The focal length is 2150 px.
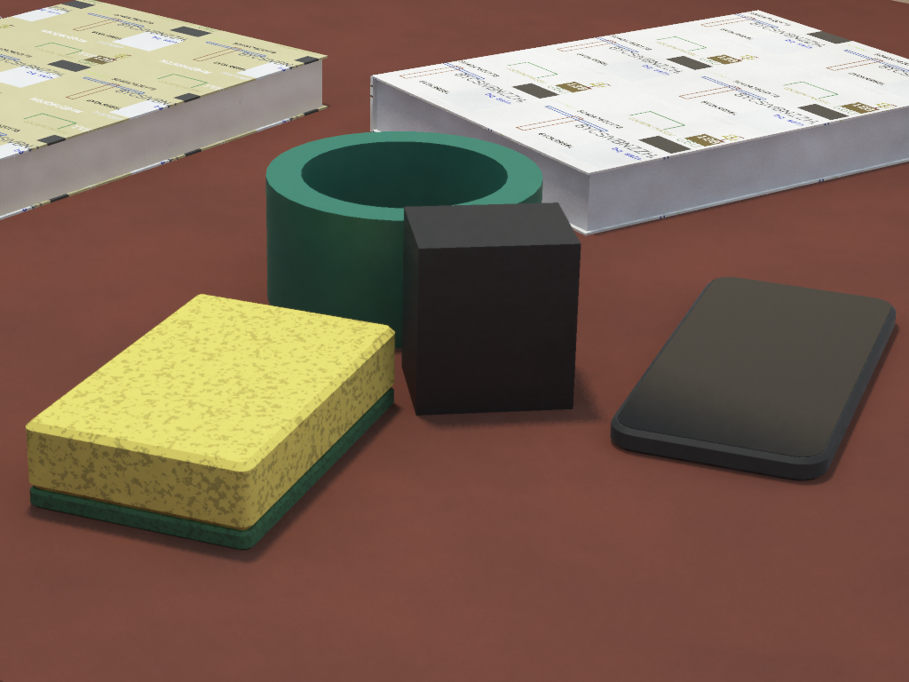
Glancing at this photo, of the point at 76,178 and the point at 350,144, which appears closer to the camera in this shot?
the point at 350,144

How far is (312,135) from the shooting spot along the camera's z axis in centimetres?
98.4

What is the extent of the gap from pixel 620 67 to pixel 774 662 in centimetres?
48.0

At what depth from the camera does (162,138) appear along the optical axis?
3.081ft

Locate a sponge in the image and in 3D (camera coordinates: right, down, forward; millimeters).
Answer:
(212, 420), at (-72, 24, 638)

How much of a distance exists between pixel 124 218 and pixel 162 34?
0.192 meters

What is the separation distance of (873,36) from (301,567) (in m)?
0.656

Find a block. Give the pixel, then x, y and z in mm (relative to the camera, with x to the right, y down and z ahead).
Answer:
(489, 308), at (11, -11, 698)

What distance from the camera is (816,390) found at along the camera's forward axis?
716 mm

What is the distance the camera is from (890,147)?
96.1 cm

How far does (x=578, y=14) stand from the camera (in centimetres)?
119.6

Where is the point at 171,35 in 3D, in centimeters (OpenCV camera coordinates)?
(-13.7, -14.8, 103.9)

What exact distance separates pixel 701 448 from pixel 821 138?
0.295 m

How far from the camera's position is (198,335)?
69.7 centimetres

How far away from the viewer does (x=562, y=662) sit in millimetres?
571

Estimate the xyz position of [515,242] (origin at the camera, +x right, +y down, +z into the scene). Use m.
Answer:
(0.020, -0.032, 0.693)

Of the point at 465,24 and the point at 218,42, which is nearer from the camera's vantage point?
the point at 218,42

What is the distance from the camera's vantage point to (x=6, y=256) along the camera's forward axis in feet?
2.740

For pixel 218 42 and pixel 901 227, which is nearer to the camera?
pixel 901 227
